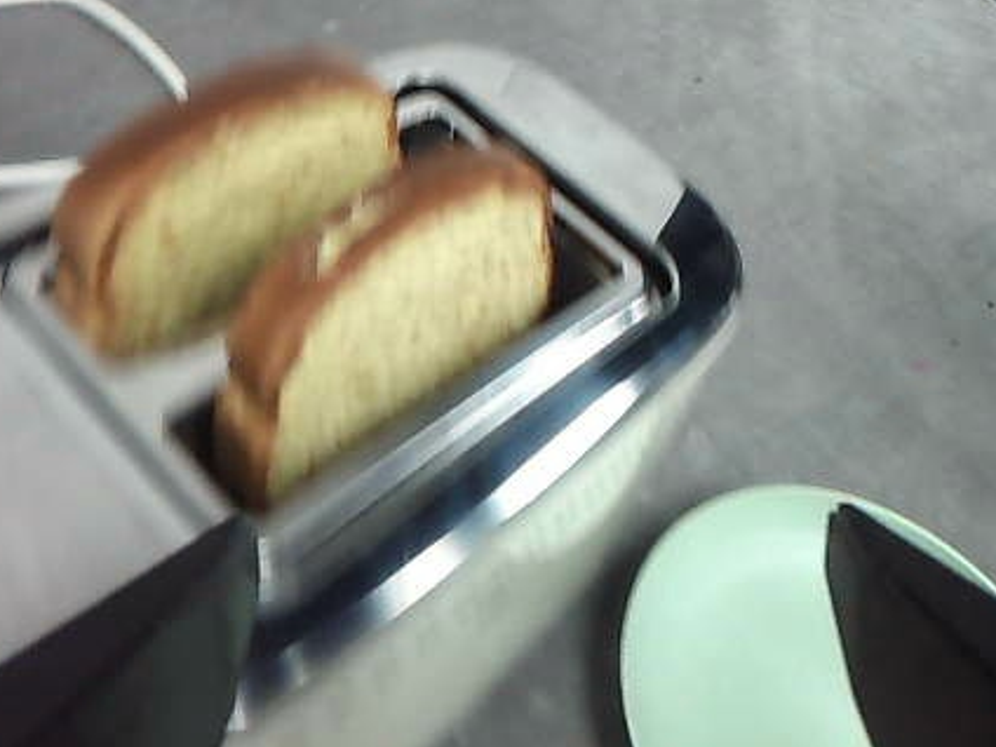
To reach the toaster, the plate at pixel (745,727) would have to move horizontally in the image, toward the left.
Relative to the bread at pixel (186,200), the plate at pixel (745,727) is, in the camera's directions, 17 centimetres right, 20 centimetres down and 16 centimetres forward.
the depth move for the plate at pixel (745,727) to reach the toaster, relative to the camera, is closer
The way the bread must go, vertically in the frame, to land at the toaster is down.
